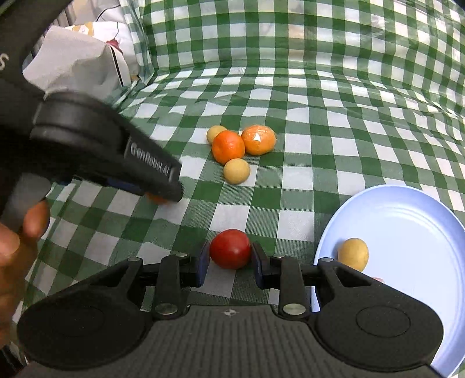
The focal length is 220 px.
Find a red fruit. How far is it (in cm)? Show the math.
Location: (230, 249)
Opposite edges: (230, 228), (230, 269)
Apparent size = 269 - 228 = 41 px
Actual size ≈ 2.7 cm
Distance from the camera = focal length · actual size / apparent size = 220 · 2.7 / 41 = 14.5 cm
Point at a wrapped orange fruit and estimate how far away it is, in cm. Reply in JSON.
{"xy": [259, 140], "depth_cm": 23.9}
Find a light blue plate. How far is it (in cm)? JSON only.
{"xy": [407, 221], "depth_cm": 16.4}
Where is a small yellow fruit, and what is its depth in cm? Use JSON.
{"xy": [353, 253], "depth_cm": 14.2}
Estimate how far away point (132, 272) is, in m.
0.077
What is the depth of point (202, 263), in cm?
10.6
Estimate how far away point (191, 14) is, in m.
0.347
